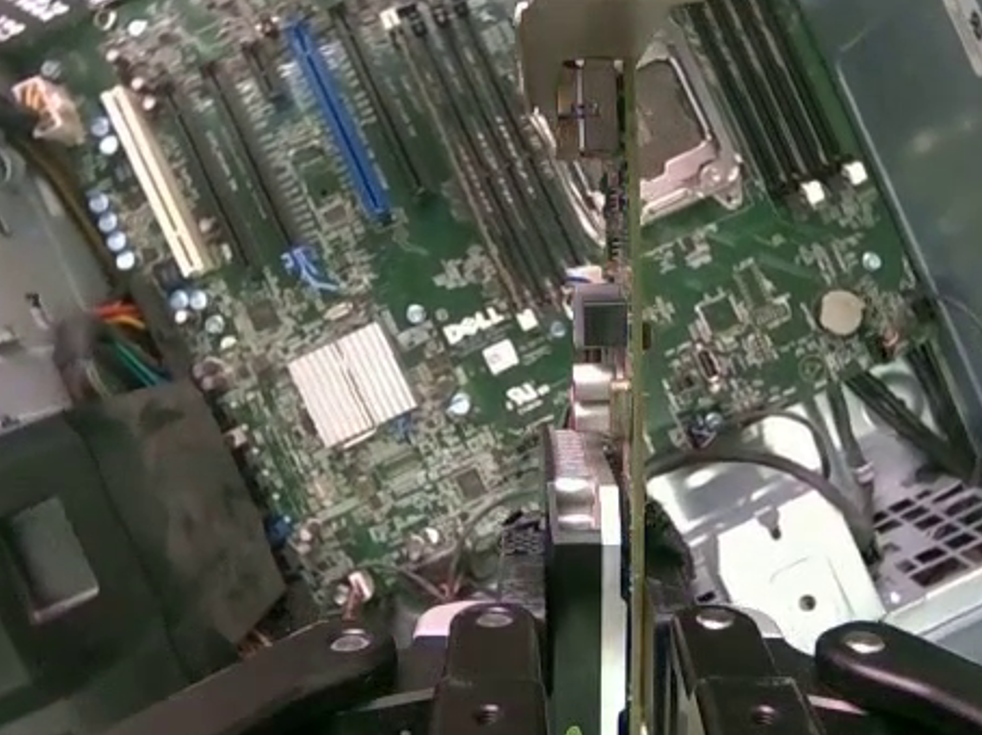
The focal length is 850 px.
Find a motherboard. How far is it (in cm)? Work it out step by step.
Pixel: (321, 171)
Opposite edges: (154, 293), (802, 25)
Span in the image = sqrt((802 - 154)^2 + (293 - 25)^2) = 701 px
Actual span ≈ 30.9 cm
Depth = focal length * actual span / span in the image = 850 * 30.9 / 701 = 37.5 cm
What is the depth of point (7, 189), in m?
0.329
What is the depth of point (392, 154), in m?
0.366
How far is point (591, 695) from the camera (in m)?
0.129
